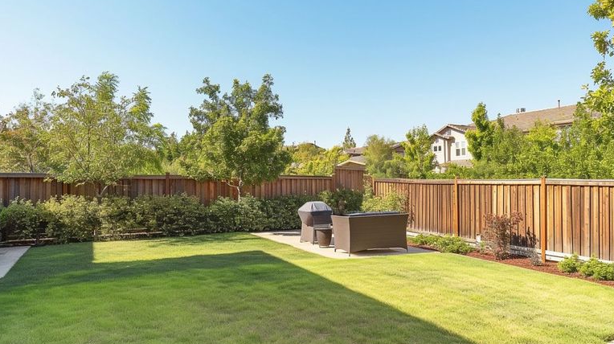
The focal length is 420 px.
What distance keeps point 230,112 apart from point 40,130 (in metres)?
7.29

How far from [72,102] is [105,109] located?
95 centimetres

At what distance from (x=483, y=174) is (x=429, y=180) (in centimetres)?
355

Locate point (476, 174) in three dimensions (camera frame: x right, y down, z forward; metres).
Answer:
(6.09, 0.11, 14.56)

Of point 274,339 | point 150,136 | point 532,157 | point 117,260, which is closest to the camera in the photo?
point 274,339

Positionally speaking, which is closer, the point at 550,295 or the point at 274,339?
the point at 274,339

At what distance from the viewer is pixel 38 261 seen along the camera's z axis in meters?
9.69

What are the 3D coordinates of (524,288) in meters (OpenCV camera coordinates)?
(3.40, 1.81, 6.30)

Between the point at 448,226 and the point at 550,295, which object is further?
the point at 448,226

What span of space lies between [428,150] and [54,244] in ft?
74.3

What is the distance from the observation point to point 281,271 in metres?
7.96

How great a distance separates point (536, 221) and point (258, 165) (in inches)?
333

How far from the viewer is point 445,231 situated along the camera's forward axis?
37.0 feet

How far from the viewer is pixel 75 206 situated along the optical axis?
12.8 m

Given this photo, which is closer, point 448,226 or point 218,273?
point 218,273

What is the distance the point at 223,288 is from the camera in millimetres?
6719

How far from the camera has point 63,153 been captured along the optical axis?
43.2 feet

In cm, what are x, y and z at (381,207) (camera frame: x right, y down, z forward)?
(244, 114, 1333)

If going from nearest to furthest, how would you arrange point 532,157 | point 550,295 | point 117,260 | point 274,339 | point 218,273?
point 274,339
point 550,295
point 218,273
point 117,260
point 532,157

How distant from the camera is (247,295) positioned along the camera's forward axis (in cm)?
624

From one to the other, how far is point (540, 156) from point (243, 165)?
9279 millimetres

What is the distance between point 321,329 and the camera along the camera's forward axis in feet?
15.4

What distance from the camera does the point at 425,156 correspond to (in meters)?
24.6
